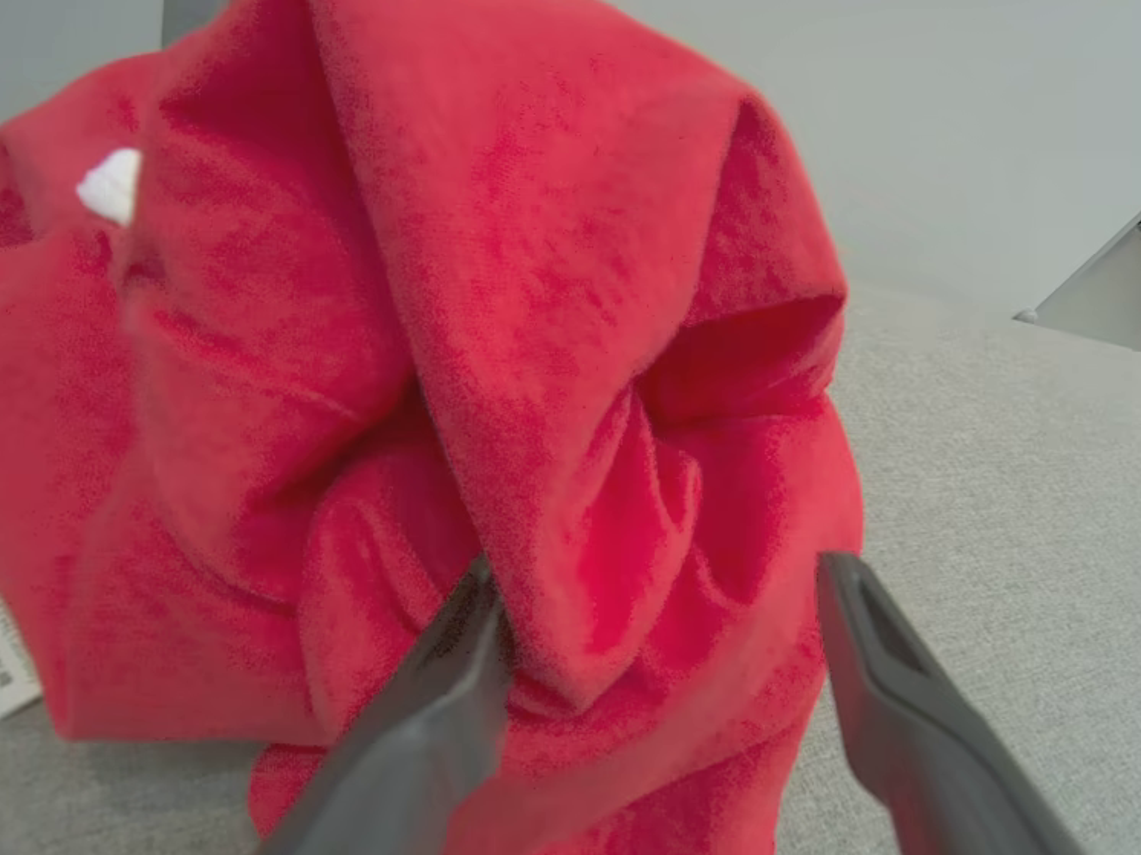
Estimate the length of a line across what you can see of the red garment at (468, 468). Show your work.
Actual span ≈ 13.2 cm
Edge pixels: (55, 721), (831, 246)
Span in pixels = √((831 - 55)² + (721 - 246)²) = 910 px
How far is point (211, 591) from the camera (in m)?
0.104
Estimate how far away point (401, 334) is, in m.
0.097
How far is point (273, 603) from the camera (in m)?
0.105
